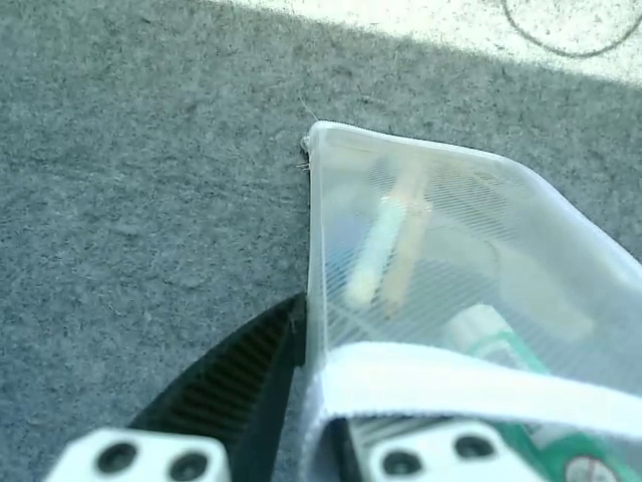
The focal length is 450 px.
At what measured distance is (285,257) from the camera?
0.27m

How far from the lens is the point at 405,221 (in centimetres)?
23.0

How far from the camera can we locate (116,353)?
27.1cm

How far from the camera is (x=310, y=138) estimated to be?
269 mm

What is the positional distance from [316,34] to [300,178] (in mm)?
84

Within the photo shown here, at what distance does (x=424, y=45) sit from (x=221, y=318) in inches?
8.01

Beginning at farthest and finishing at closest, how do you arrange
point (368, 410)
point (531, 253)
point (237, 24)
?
point (237, 24) > point (531, 253) > point (368, 410)

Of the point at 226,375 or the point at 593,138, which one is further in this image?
the point at 593,138

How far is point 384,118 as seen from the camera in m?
0.27

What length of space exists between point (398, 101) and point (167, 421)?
0.23 m

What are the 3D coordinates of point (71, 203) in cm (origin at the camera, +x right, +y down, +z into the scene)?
(-14.5, -2.3, 26.6)

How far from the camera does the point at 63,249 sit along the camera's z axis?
0.27 m

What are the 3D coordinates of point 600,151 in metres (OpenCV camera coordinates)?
(0.171, -0.055, 0.278)

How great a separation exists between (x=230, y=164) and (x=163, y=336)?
0.11 m

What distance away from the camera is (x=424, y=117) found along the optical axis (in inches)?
10.73

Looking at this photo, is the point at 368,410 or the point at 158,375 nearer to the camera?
the point at 368,410

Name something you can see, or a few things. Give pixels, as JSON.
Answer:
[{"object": "pale pen", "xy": [376, 256]}, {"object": "white mesh pouch", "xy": [451, 261]}]

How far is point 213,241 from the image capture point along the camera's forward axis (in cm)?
27.0
